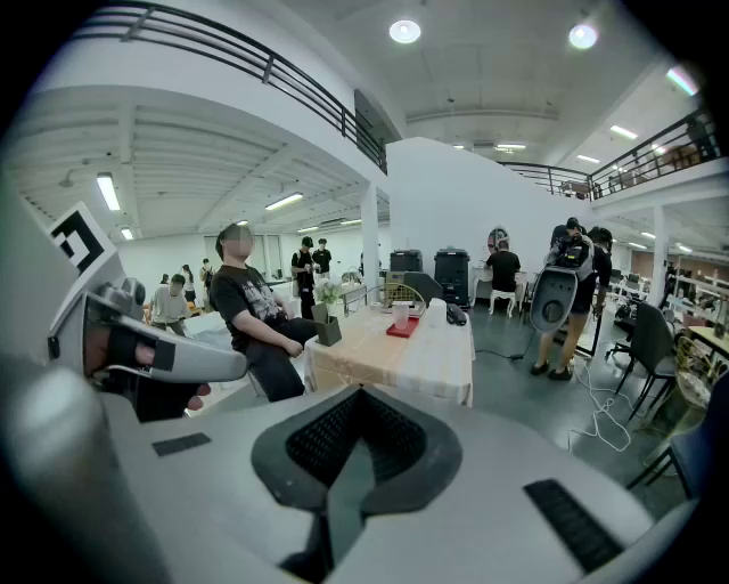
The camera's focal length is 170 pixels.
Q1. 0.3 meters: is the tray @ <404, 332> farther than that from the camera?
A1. yes

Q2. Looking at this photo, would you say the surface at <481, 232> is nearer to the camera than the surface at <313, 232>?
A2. yes

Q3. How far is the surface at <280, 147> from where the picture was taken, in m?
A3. 1.75 meters

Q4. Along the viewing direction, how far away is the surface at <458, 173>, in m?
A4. 2.77 meters

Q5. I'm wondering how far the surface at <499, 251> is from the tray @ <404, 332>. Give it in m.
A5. 2.81 meters

